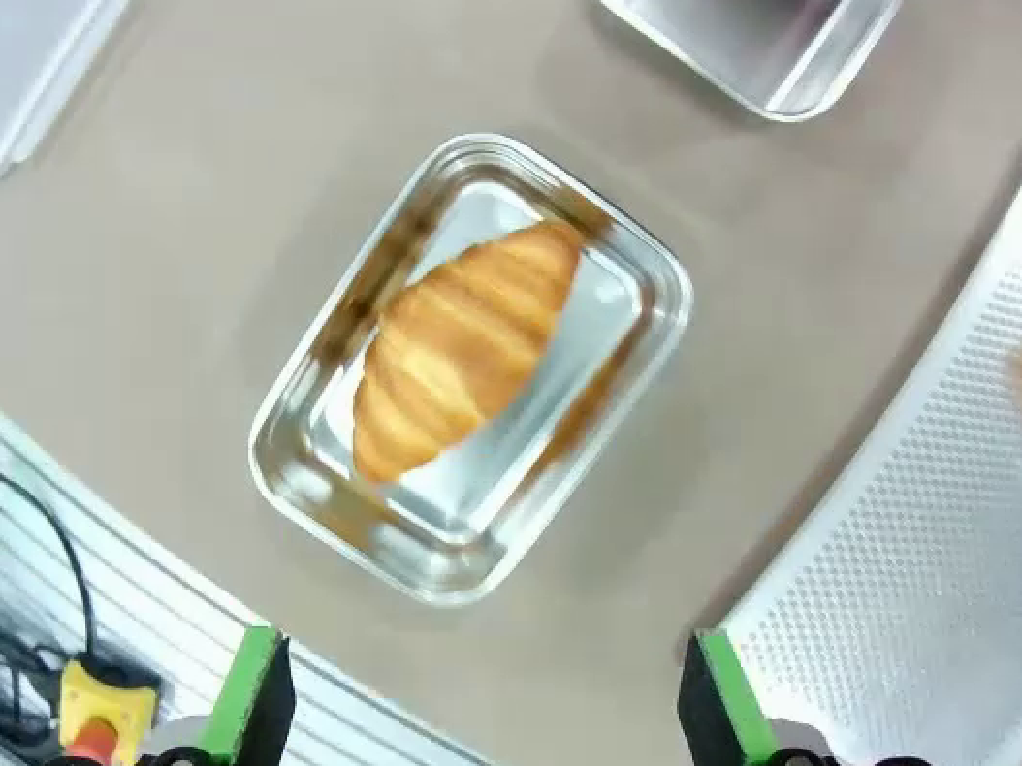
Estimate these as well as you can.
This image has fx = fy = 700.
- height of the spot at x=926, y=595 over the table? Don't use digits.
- zero centimetres
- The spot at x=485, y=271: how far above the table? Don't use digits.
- three centimetres
